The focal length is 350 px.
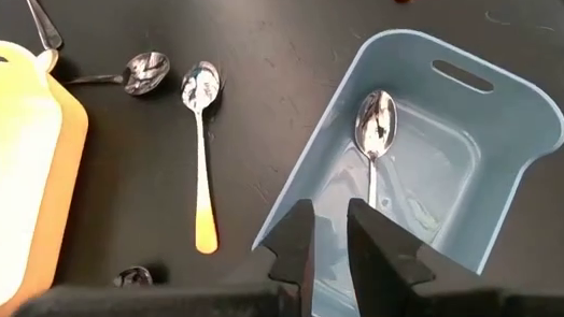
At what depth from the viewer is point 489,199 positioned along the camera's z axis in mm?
258

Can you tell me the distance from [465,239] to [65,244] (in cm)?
32.6

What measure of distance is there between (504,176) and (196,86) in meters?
0.262

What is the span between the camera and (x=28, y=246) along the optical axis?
249 mm

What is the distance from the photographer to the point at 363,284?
8.8 cm

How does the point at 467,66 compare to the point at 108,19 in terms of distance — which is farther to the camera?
the point at 108,19

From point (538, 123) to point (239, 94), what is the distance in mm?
232

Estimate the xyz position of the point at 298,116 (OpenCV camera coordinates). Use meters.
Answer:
(0.015, -0.037, 0.312)

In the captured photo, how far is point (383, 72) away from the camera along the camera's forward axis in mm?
266

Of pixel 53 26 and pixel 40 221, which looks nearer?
pixel 40 221

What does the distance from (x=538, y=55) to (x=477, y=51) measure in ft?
0.185

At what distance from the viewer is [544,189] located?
0.288 m

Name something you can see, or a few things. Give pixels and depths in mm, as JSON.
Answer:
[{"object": "silver spoon", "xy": [372, 132], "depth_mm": 282}, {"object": "pale blue bin", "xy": [510, 132], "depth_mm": 251}]

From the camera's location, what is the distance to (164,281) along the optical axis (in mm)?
289

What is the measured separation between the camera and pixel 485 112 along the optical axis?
257 millimetres

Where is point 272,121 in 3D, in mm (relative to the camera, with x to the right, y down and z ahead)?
(-8, -32, 312)

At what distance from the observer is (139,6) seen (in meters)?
0.344

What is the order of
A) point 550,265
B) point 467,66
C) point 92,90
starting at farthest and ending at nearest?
1. point 92,90
2. point 550,265
3. point 467,66
